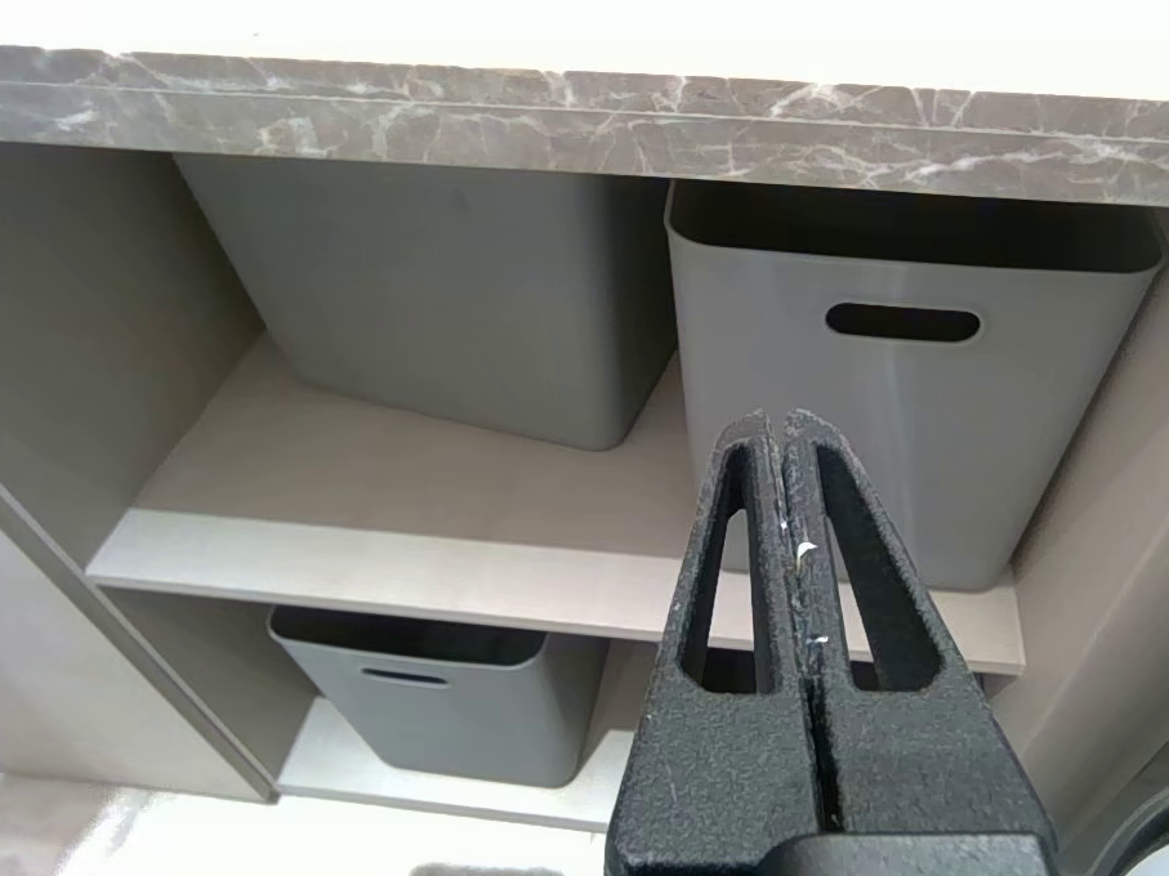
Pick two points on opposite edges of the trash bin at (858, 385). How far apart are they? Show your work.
Physical size: about 23.4 cm
Edge pixels: (683, 375), (1088, 400)
Apparent size = sqrt((1088 - 683)^2 + (400 - 375)^2) = 406 px
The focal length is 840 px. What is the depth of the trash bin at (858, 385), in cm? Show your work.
Distance from the camera = focal length * physical size / apparent size = 840 * 23.4 / 406 = 48.4 cm
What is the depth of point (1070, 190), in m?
0.286
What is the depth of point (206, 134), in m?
0.308
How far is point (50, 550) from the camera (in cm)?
62.6
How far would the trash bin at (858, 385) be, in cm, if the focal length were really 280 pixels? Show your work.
Distance from the camera = focal length * physical size / apparent size = 280 * 23.4 / 406 = 16.1 cm
